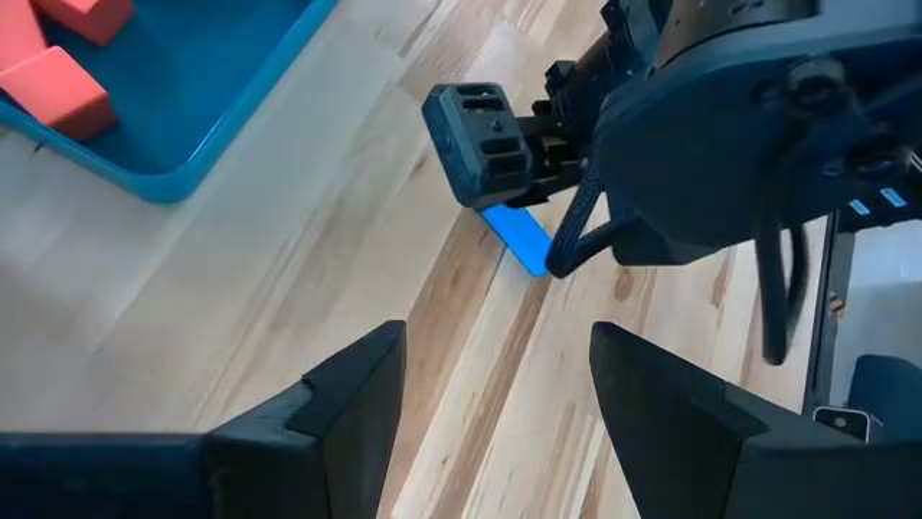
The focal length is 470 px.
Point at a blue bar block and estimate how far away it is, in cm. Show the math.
Pixel: (520, 231)
Opposite edges: (508, 248), (538, 223)
Apparent span = √((538 - 508)² + (248 - 223)²) = 39 px
Actual span ≈ 2.9 cm
Distance = focal length · actual span / apparent span = 470 · 2.9 / 39 = 34.9 cm
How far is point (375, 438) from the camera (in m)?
0.081
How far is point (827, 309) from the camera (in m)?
0.507
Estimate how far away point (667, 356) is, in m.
0.085
